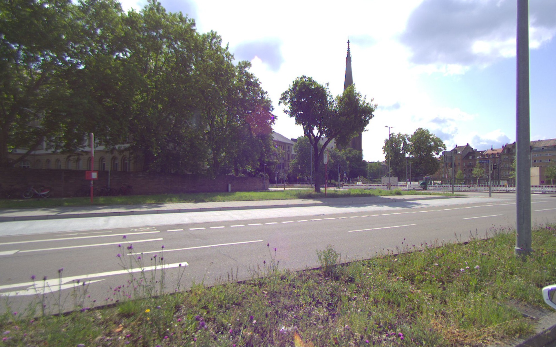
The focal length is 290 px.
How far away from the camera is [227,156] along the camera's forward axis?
36.5 metres

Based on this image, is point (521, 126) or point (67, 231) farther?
point (67, 231)

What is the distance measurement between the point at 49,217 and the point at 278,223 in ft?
30.0

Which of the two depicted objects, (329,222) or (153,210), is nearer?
(329,222)

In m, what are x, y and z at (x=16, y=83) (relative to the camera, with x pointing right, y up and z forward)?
(-16.08, 5.42, 17.36)

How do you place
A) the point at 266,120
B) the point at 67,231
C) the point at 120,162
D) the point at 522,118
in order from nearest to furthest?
the point at 522,118, the point at 67,231, the point at 266,120, the point at 120,162

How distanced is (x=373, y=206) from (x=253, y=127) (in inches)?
1011

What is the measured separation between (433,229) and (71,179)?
90.4 ft

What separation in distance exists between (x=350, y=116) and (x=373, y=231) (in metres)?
18.2

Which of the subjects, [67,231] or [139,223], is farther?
[139,223]

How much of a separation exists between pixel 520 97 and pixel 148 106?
26541 millimetres

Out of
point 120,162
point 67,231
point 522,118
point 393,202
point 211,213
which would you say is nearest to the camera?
point 522,118

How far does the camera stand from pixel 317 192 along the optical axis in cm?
2189

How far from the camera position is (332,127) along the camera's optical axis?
27.3 m

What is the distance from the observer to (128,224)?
32.8 feet

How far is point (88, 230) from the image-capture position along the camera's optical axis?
879cm

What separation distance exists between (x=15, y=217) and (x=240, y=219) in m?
8.59

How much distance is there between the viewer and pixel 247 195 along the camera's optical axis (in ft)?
62.1

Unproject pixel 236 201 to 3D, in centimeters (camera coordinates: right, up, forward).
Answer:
(-252, -144, 1640)

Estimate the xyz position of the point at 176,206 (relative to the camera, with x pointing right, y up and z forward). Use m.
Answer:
(-5.13, -1.45, 14.12)

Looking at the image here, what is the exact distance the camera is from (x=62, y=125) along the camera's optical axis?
84.2 feet

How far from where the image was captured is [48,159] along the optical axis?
51352mm

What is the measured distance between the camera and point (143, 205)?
1410 centimetres
